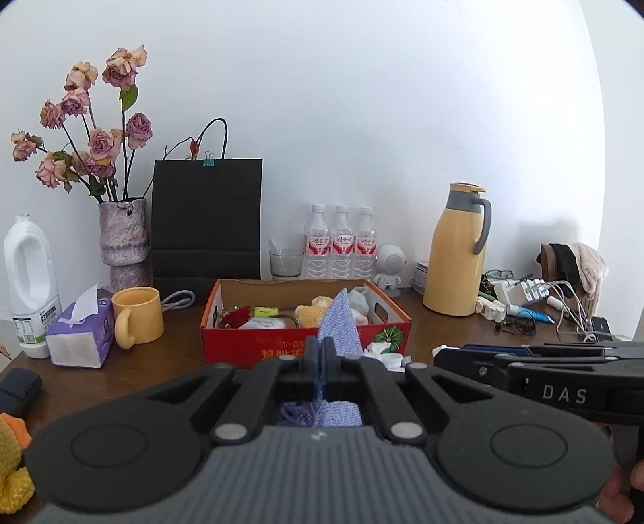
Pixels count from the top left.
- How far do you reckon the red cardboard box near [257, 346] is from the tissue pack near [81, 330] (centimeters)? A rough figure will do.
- 28 cm.
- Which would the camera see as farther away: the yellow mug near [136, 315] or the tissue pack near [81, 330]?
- The yellow mug.
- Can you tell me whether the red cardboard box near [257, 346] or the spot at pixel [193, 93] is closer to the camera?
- The red cardboard box near [257, 346].
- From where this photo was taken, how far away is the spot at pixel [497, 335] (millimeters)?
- 576 mm.
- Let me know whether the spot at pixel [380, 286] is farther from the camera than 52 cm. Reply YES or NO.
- YES.
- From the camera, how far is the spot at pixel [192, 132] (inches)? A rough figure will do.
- 26 in.
